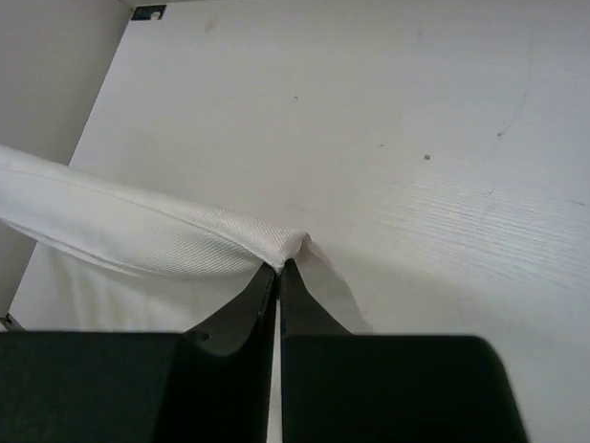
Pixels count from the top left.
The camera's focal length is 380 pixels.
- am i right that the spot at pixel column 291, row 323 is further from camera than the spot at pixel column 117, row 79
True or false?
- False.
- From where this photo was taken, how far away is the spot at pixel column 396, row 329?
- Its depth is about 38.1 centimetres.
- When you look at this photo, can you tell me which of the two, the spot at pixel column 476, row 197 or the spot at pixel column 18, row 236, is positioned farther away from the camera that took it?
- Probably the spot at pixel column 18, row 236.
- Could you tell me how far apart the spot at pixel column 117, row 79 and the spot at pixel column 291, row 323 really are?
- Around 83.5 centimetres, point to point.
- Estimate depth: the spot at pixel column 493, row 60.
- I'd estimate 40.0 centimetres.
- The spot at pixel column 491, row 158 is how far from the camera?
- Somewhere near 37.7 centimetres.
